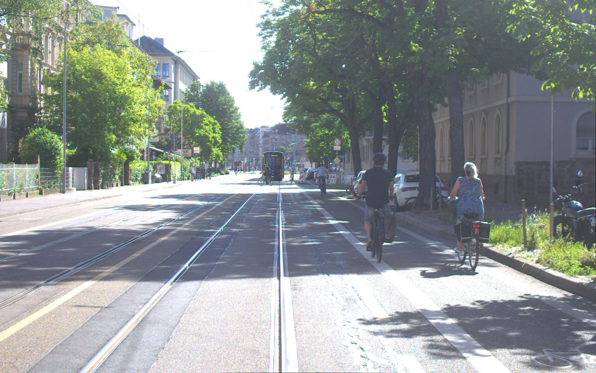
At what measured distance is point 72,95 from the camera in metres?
65.9

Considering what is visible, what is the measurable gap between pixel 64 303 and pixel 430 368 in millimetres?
5033

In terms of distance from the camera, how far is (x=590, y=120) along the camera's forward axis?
134 ft

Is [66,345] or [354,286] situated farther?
[354,286]

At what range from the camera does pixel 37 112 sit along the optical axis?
68047 millimetres

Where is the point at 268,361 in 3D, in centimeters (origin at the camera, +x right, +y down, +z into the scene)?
(-22, 141, 850)

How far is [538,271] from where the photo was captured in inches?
652

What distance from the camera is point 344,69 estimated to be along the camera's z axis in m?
53.6

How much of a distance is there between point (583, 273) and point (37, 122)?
5392 cm

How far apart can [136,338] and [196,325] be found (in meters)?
0.93

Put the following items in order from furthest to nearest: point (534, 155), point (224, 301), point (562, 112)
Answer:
1. point (534, 155)
2. point (562, 112)
3. point (224, 301)

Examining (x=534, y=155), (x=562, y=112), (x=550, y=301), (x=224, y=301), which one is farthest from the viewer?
(x=534, y=155)

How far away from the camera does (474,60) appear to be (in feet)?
106

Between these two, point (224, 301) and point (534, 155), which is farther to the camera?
point (534, 155)

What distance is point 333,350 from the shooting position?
357 inches

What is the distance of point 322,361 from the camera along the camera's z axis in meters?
8.54

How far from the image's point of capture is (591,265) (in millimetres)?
15810

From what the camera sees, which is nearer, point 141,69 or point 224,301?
point 224,301

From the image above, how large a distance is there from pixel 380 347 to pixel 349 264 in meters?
7.73

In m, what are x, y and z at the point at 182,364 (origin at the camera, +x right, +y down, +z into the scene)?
(-0.88, 1.41, 8.32)

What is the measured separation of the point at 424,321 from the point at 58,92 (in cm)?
6510

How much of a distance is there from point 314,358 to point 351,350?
17.7 inches

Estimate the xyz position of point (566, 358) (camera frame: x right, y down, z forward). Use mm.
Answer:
(2287, 1477, 9011)
